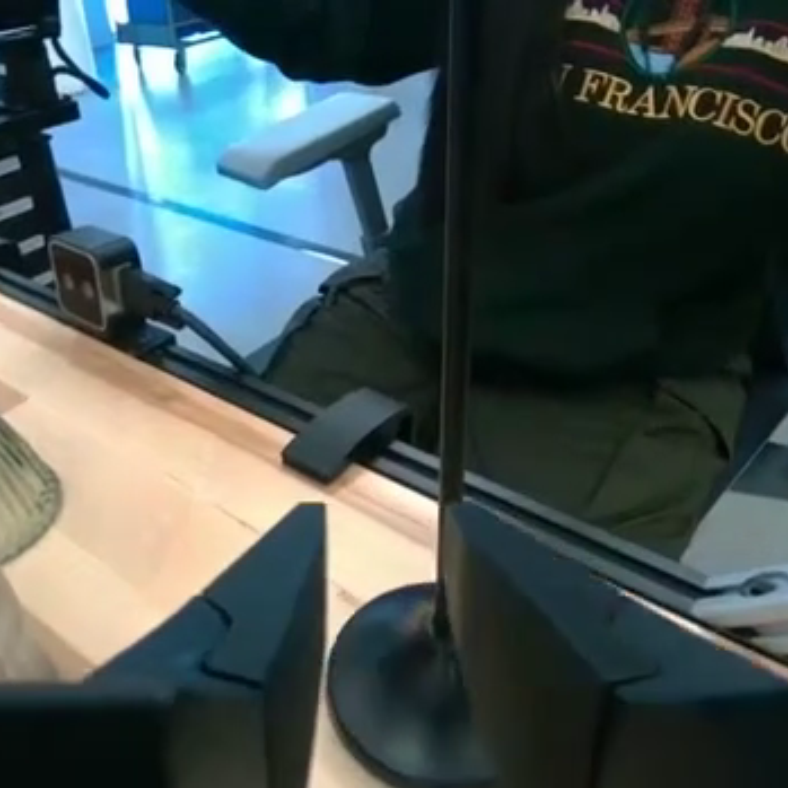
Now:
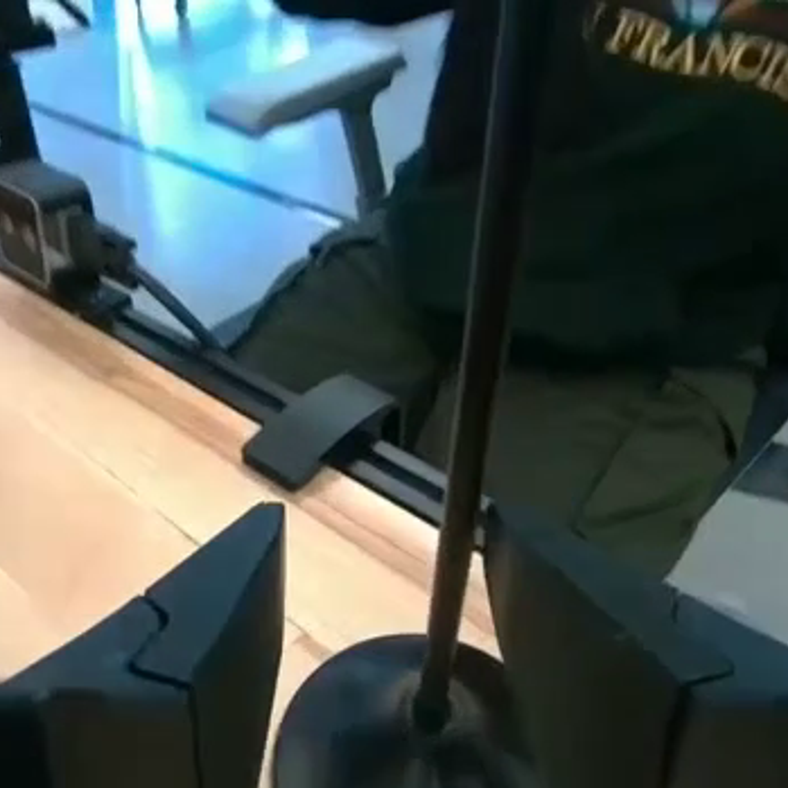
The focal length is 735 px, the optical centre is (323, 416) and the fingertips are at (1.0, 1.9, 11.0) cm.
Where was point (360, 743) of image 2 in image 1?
[396, 662]
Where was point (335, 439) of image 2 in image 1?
[357, 440]
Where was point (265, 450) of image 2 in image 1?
[300, 452]
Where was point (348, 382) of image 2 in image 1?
[367, 395]
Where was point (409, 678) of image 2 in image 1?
[425, 609]
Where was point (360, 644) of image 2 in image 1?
[386, 593]
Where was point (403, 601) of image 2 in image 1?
[420, 561]
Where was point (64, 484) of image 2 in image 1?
[136, 488]
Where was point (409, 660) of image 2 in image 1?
[429, 602]
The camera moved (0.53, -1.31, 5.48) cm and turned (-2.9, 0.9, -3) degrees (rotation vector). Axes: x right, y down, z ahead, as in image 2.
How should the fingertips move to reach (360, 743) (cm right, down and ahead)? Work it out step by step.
In image 1: (396, 662)
Lens distortion: small
Without the rotation = (396, 662) rotated by (2.9, -0.9, 3) degrees = (372, 624)
Shift in y = 624 - 743 = -119 px
Pixels from centre = 624 - 416 = 208 px
Depth = (focal length * move down - pixels from centre * move ahead) / shift = (735 * (-1.31) - 208 * 5.48) / (-119) = (-962.85 - 1139.84) / (-119) = -2102.69 / (-119) = 17.7 cm
Right of the camera = (x - centre x) * depth / focal length = (360 - 323) * 17.7 / 735 = 0.9 cm
Down from the camera = (y - centre y) * depth / focal length = (743 - 416) * 17.7 / 735 = 7.9 cm
Offset = (right, down, depth) - fingertips = (0.9, 7.9, 17.7) - (1.0, 1.9, 11.0) = (-0.1, 6.0, 6.7) cm
Between the fingers? no
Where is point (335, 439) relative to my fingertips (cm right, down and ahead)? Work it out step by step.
In image 1: (357, 440)
Lens distortion: small
Without the rotation = (357, 440) rotated by (2.9, -0.9, 3) degrees = (345, 404)
Shift in y = 404 - 439 = -35 px
Pixels from centre = 404 - 416 = -12 px
Depth = (focal length * move down - pixels from centre * move ahead) / shift = (735 * (-1.31) - (-12) * 5.48) / (-35) = (-962.85 - (-65.76)) / (-35) = -897.09 / (-35) = 25.6 cm
Right of the camera = (x - centre x) * depth / focal length = (335 - 323) * 25.6 / 735 = 0.4 cm
Down from the camera = (y - centre y) * depth / focal length = (439 - 416) * 25.6 / 735 = 0.8 cm
Offset = (right, down, depth) - fingertips = (0.4, 0.8, 25.6) - (1.0, 1.9, 11.0) = (-0.6, -1.1, 14.6) cm
Between the fingers? no
